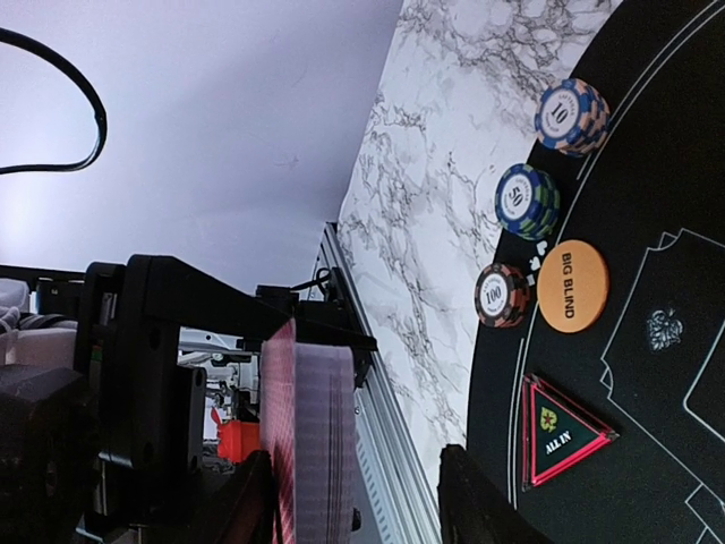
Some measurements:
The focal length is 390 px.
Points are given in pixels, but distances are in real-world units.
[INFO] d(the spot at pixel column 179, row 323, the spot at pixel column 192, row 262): 65 centimetres.
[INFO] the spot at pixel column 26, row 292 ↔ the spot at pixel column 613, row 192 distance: 48 centimetres.
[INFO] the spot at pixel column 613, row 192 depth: 16 centimetres.
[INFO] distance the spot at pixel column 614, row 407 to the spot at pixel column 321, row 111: 55 centimetres.
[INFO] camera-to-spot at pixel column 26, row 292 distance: 30 centimetres.
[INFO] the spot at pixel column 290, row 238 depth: 72 centimetres.
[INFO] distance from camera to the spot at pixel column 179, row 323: 11 centimetres.
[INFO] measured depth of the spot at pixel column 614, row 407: 15 centimetres.
